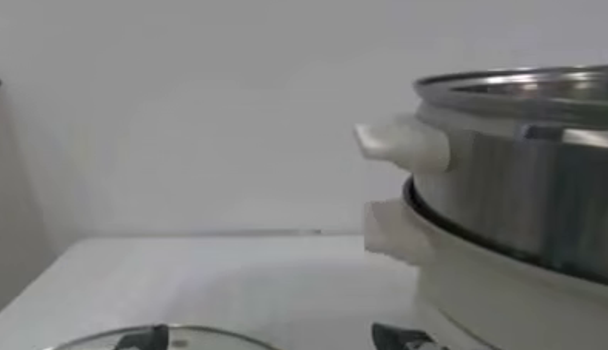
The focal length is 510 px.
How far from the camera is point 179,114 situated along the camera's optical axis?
65.9 centimetres

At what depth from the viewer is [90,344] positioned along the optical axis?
421 mm

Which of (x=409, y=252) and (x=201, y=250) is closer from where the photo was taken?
(x=409, y=252)

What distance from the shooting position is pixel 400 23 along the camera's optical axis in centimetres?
64.2

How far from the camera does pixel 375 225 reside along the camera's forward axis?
0.340 metres

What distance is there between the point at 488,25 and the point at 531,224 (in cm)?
46.4

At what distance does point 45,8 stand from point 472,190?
23.07 inches

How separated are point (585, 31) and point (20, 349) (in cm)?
69.7

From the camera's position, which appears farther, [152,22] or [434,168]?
[152,22]

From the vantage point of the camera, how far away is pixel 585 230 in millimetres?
223

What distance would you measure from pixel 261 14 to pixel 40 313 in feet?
1.397

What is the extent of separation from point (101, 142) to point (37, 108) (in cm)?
9.5

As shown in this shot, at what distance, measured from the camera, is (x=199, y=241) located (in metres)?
0.674

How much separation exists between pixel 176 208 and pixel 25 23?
306mm

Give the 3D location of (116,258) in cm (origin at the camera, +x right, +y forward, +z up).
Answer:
(-23.8, 61.6, -10.5)

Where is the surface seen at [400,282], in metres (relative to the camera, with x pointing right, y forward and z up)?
(0.101, 0.549, -0.115)

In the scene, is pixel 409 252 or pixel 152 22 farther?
pixel 152 22

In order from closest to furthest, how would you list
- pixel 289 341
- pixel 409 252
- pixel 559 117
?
pixel 559 117 → pixel 409 252 → pixel 289 341

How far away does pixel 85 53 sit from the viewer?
0.637m

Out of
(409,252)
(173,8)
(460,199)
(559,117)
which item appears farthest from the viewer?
(173,8)

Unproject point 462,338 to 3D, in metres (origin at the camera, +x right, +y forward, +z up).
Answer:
(0.087, 0.289, -0.092)

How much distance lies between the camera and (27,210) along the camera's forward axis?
2.239 feet

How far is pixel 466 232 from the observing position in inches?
10.72
